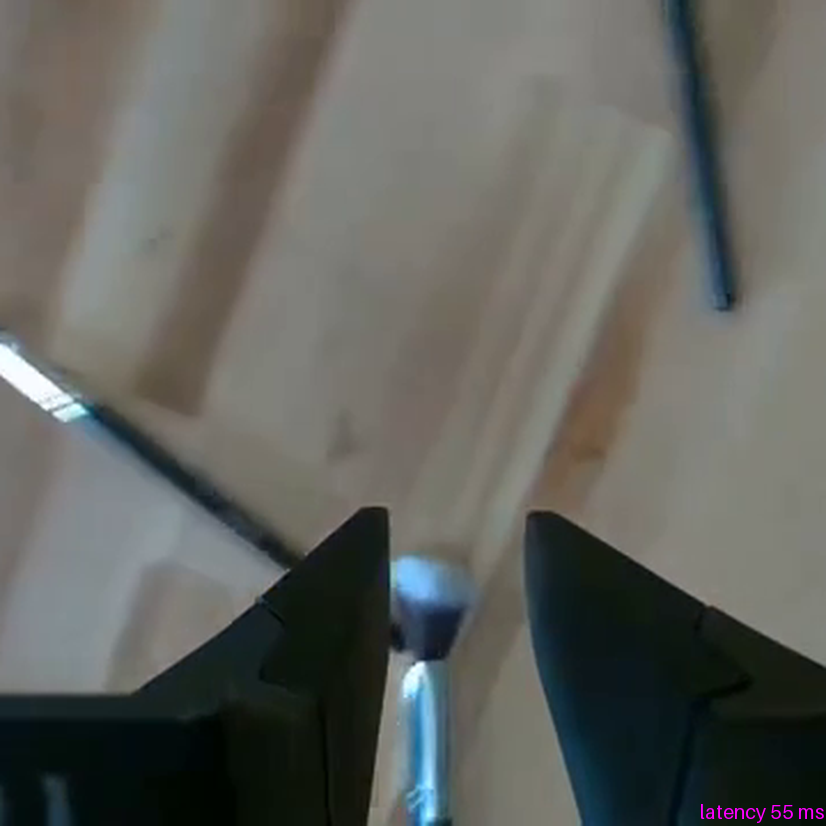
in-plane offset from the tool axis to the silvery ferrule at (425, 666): left by 0.2 in and down by 3.0 in
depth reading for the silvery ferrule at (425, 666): 7.9 in
